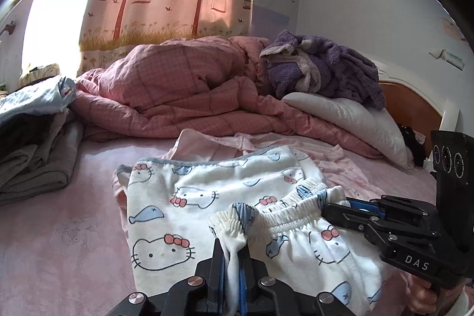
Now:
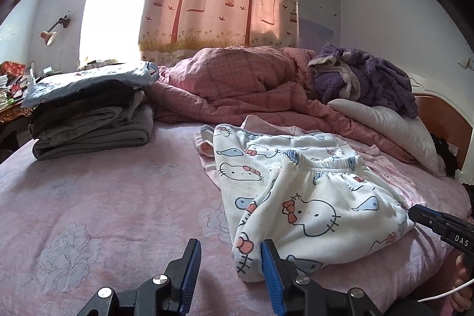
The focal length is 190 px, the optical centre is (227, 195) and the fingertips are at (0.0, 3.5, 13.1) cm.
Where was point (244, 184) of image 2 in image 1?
[165, 276]
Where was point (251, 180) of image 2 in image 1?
[176, 265]
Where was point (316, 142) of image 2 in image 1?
[269, 165]
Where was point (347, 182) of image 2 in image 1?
[317, 248]
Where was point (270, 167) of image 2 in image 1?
[204, 224]
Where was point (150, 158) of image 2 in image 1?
[70, 213]
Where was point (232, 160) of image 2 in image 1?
[150, 228]
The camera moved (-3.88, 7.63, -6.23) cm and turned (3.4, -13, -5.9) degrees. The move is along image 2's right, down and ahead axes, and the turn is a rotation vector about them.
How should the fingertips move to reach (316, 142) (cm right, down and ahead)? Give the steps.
Match in image 1: (269, 165)
Lens distortion: too large to triangulate
Depth ≈ 29.5 cm
Right of the camera ≈ 15.4 cm
Down from the camera ≈ -9.2 cm
Offset = (right, down, depth) - fingertips = (15.4, -9.2, 29.5) - (0.0, 3.5, 13.1) = (15.4, -12.7, 16.4) cm
Is that point where the fingertips would close? no
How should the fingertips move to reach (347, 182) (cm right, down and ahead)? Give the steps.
Match in image 1: (317, 248)
Lens distortion: too large to triangulate
Depth ≈ 17.1 cm
Right of the camera ≈ 12.6 cm
Down from the camera ≈ -1.4 cm
Offset = (right, down, depth) - fingertips = (12.6, -1.4, 17.1) - (0.0, 3.5, 13.1) = (12.6, -4.9, 4.0) cm
Is that point where the fingertips would close? no
